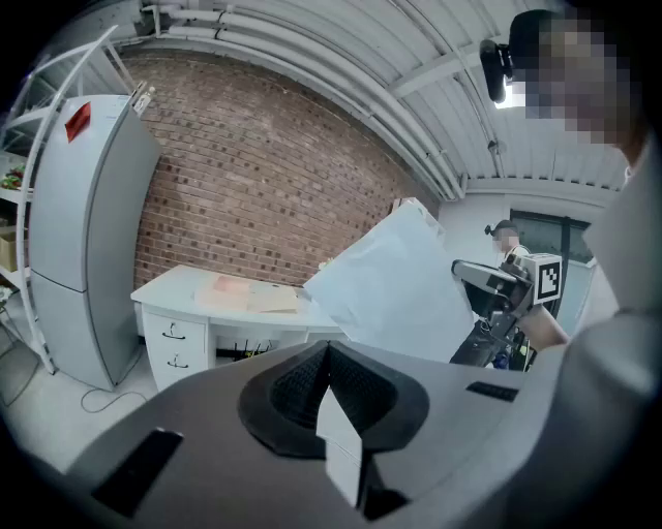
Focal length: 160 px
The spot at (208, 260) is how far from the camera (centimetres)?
98 cm.

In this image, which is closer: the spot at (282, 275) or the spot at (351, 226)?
The spot at (282, 275).

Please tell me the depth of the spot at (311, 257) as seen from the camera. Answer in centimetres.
138 cm.

